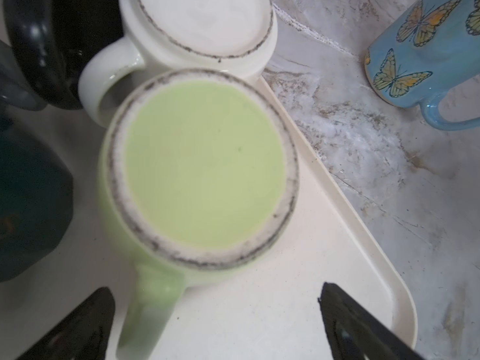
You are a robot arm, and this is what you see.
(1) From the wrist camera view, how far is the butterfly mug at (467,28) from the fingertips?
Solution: Around 254 mm.
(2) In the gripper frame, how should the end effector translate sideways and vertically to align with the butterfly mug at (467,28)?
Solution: 189 mm right, 105 mm up.
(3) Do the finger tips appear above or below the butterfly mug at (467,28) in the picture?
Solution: Below.
